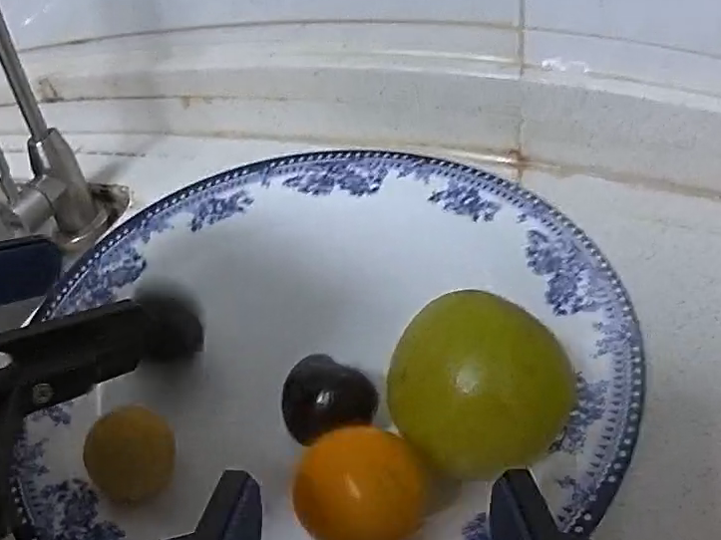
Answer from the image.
Hooking the green fruit at x=479, y=379 and towing it rightward across the picture would take it which way, toward the centre or away from the centre?
=> away from the centre
Taking x to grow rightward, would the offset dx = x_object - x_centre for the small tan-brown round fruit at x=130, y=450 be positive or negative?
=> negative
From the camera's view, the space between the small tan-brown round fruit at x=130, y=450 and the green fruit at x=479, y=379 lies on which side of the green fruit at x=479, y=379, left or right?
=> left
